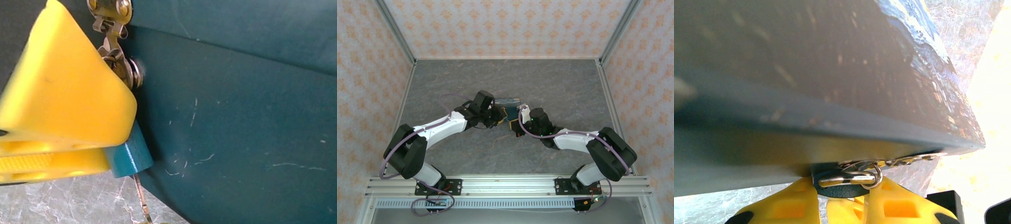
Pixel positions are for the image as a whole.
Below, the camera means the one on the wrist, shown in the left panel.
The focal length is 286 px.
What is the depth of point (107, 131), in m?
0.08
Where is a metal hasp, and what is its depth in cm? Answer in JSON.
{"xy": [110, 10], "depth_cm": 8.0}
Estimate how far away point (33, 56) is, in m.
0.06
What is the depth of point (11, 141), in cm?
6.0
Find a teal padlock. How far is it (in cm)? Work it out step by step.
Position in the image: (129, 157)
Endpoints: (107, 158), (145, 143)
Span in pixels = sqrt((145 - 107)**2 + (158 - 143)**2) = 41 px
True span ~ 1.4 cm
Distance from the camera = focal length * true span / span in pixels = 286 * 1.4 / 41 = 9.8 cm
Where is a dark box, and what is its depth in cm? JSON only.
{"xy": [263, 104], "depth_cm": 6.6}
